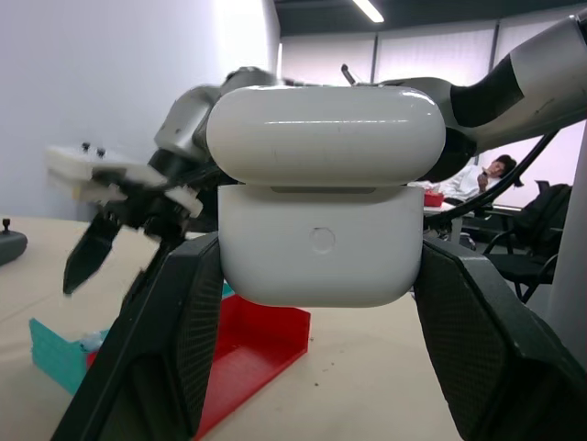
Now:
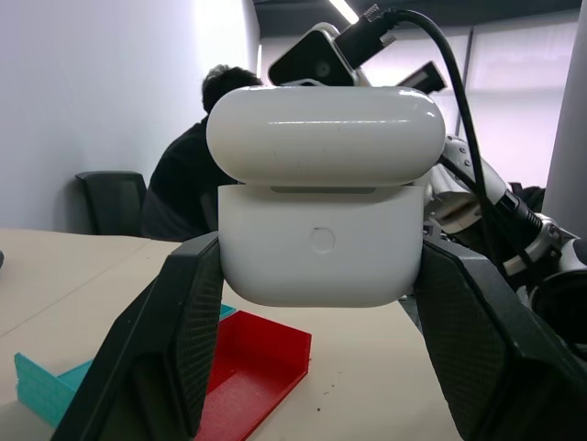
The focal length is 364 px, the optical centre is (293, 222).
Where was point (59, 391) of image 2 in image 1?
[70, 356]
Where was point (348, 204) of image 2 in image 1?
moved
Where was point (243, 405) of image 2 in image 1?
[241, 376]
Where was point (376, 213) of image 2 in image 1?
moved
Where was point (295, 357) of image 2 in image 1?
[296, 336]
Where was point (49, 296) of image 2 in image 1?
hidden
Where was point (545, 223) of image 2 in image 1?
moved
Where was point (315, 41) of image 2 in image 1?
moved
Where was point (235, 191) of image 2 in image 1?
on the gripper
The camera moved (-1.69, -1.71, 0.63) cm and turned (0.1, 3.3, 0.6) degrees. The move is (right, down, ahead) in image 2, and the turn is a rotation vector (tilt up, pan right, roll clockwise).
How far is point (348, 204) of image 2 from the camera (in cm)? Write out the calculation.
Same point in image 1: it moved, so can't triangulate
Depth ≈ 8.7 cm
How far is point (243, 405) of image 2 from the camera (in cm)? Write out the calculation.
Same point in image 1: (241, 376)
Lens distortion: small
Corrected for the turn = (241, 376) rotated by (-0.1, -3.3, -0.6) degrees = (221, 379)
Shift in y = 379 − 405 = -26 px
Pixels from centre = 379 − 222 = 157 px
Depth = (focal length × move down − pixels from centre × move ahead) ÷ shift = (364 × (-1.71) − 157 × 0.63) ÷ (-26) = (-622.44 − 98.91) ÷ (-26) = -721.35 ÷ (-26) = 27.7 cm
